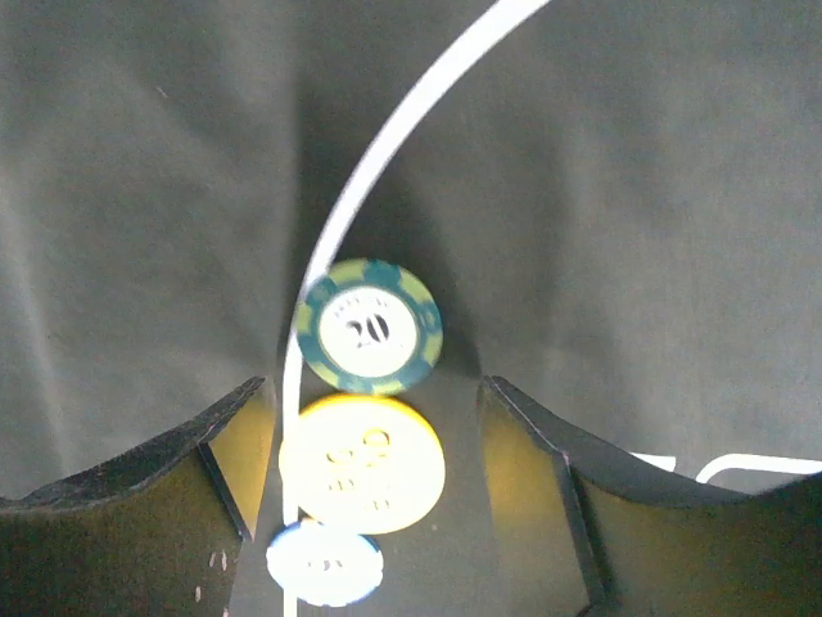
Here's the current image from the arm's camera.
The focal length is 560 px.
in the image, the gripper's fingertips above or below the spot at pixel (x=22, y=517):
Above
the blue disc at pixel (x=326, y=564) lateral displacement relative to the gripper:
Left by 0.7 in
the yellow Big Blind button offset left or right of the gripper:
Left by 0.2 in
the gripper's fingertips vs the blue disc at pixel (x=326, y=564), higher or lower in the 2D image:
Higher
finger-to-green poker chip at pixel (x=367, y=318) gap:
0.7 in
